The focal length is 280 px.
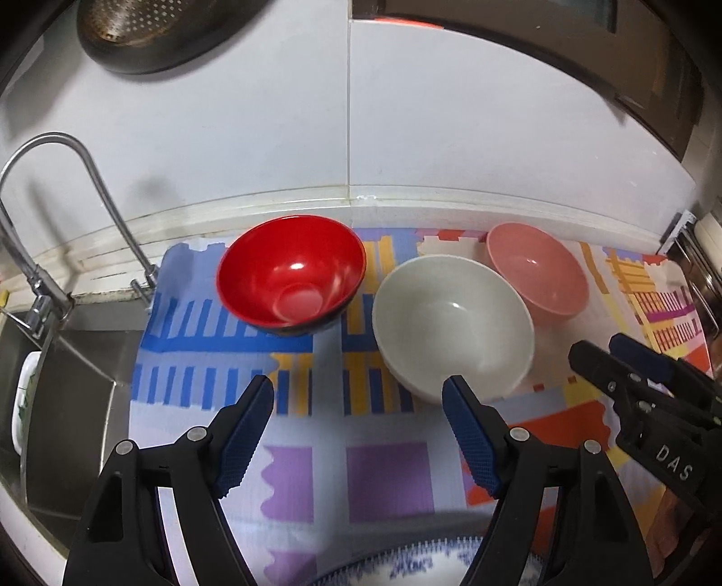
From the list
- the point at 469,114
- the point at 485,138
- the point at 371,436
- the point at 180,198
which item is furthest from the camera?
the point at 180,198

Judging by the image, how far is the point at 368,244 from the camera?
11.96 inches

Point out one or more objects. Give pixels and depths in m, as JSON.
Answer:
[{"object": "colourful mat", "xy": [388, 478], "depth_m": 0.175}]

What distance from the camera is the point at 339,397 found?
0.697 feet

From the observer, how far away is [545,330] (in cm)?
24.9

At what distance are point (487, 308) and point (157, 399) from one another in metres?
0.318

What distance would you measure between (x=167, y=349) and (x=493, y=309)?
0.316 metres

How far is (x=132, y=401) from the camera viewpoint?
0.644 ft

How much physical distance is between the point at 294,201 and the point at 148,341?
0.223 metres

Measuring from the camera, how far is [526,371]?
168 millimetres

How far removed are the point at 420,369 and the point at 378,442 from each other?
6.7cm

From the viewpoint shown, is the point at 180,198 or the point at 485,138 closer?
the point at 485,138

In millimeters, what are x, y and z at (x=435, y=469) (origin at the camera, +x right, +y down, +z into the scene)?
(58, 123, 177)

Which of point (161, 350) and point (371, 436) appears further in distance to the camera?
point (161, 350)

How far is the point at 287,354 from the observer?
9.17 inches

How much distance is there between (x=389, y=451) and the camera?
187 mm

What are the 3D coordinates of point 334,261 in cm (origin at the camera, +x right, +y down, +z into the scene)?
(-2.1, -4.1, 24.9)

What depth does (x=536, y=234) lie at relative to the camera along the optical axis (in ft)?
0.884
